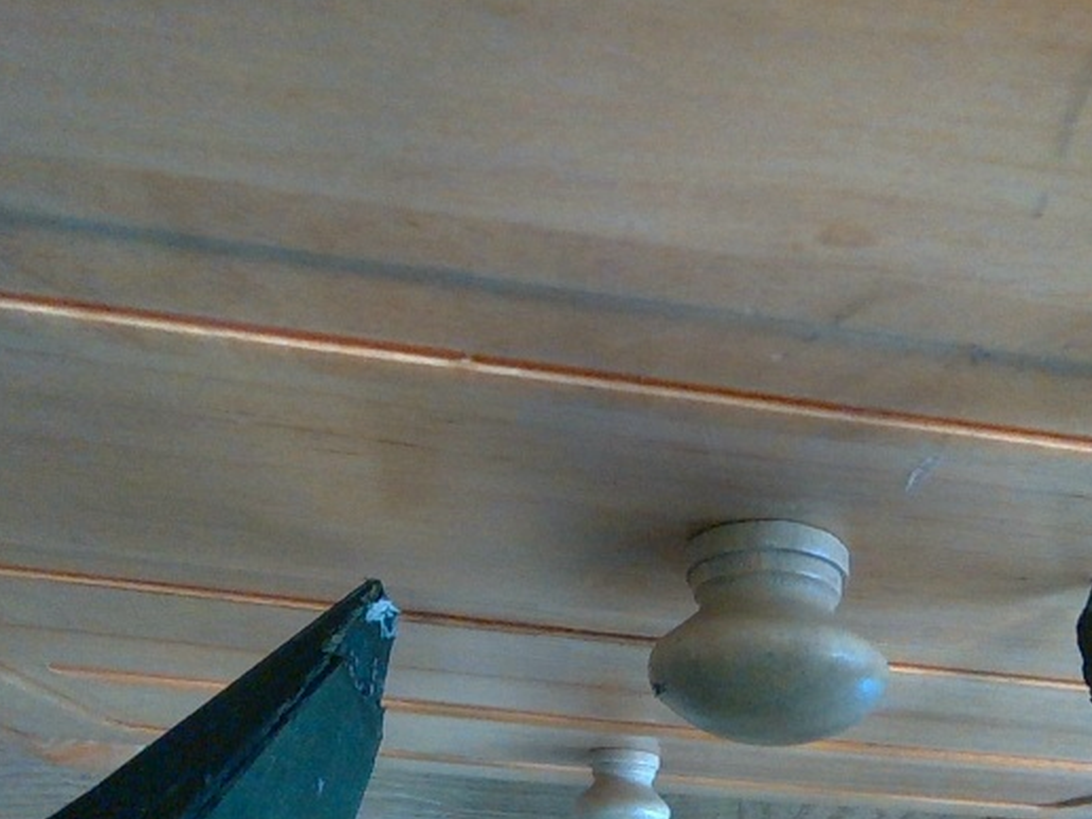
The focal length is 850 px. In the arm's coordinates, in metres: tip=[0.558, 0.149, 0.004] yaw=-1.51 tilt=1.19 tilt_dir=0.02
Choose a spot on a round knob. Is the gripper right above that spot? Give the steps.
Round knob: pixel (621, 807)
Where the gripper would land: (719, 599)
Offset right in the picture: about 0.000 m
Offset up in the picture: about 0.007 m, ignoring height (the point only appears below the landing spot because of the viewpoint)
Picture right, in the arm's axes = (cos(yaw), sin(yaw)) = (cos(-1.51), sin(-1.51)) = (0.061, -0.998)
Picture up, in the arm's axes = (-sin(yaw), cos(yaw)) = (0.998, 0.061)
Move = offset right * picture right + offset up * picture up = 0.000 * (0.061, -0.998) + 0.007 * (0.998, 0.061) = (0.007, 0.000) m
Target = tip + move = (0.558, 0.149) + (0.007, 0.000) = (0.565, 0.149) m
Length of the move = sqrt(0.007^2 + 0.000^2) = 0.007 m
Lined up (within 0.02 m)? 0.007 < 0.02, so yes
